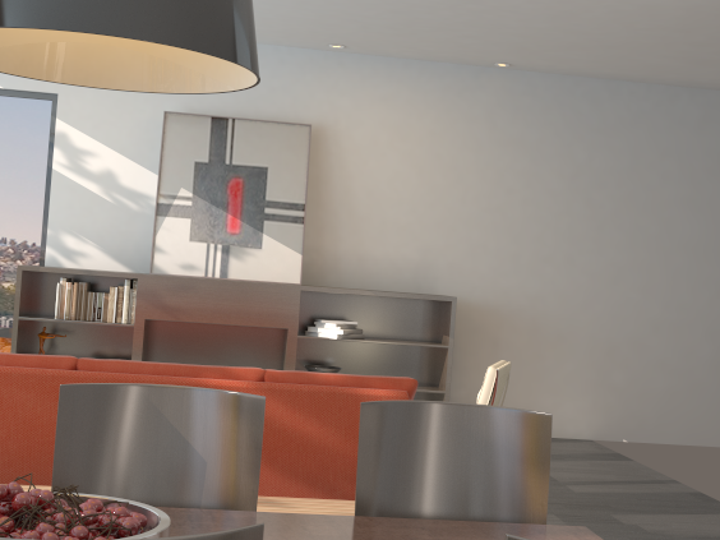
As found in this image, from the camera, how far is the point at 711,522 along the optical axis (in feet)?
21.3

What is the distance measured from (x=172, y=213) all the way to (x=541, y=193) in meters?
3.15

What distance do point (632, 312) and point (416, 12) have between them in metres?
3.53

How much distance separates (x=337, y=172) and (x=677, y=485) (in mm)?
3773

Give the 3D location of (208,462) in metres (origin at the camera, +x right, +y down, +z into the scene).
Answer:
(-0.36, 0.46, 2.73)

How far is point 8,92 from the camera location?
366 inches

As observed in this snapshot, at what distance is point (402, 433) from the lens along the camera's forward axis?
2.80 m

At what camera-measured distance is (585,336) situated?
981 centimetres

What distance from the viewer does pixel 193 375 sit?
4.69 m

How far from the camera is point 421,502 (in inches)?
110

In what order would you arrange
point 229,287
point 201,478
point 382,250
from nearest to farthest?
point 201,478 < point 229,287 < point 382,250

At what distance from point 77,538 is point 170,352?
6945mm

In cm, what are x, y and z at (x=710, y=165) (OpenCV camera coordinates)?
(310, -93, 994)

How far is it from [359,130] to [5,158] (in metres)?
2.91

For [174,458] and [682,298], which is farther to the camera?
[682,298]

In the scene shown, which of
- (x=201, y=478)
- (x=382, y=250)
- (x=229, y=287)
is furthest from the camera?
(x=382, y=250)

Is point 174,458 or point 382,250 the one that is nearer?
point 174,458

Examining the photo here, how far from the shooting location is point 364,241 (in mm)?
9591

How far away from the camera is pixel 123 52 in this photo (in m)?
2.26

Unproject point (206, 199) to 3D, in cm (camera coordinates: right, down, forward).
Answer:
(-124, -57, 918)

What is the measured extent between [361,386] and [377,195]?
495 cm

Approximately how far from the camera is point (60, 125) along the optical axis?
30.5ft

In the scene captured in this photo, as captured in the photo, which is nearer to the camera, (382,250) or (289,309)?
(289,309)
